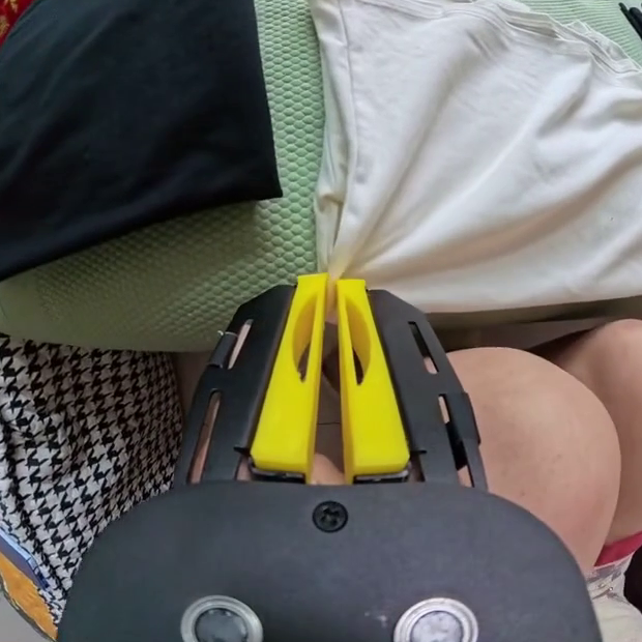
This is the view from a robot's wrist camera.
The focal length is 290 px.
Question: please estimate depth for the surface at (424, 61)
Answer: I'd estimate 170 mm.

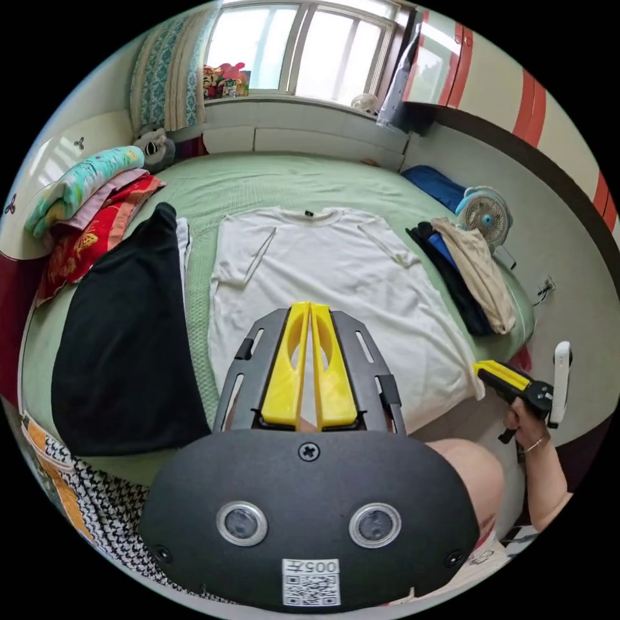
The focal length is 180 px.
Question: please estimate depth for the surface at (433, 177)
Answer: I'd estimate 1107 mm.

